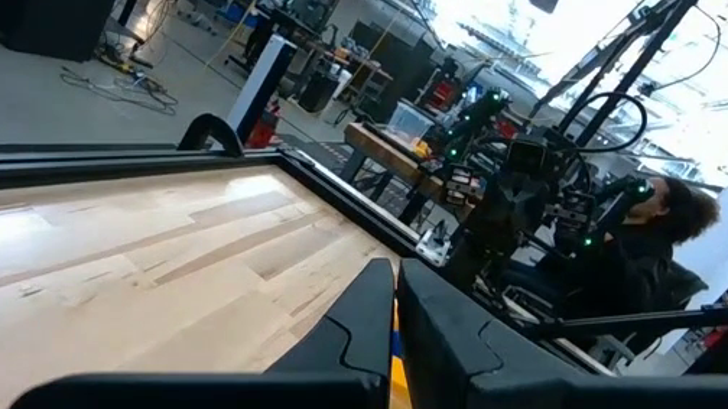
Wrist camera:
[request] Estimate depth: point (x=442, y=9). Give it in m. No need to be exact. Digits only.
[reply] 4.71
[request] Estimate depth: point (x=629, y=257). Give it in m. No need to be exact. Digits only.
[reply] 1.93
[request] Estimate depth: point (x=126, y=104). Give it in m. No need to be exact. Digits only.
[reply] 3.24
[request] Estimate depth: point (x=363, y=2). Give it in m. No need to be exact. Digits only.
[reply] 4.83
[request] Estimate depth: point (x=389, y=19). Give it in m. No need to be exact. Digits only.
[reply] 4.81
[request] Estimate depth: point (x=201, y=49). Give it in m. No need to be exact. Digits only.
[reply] 4.94
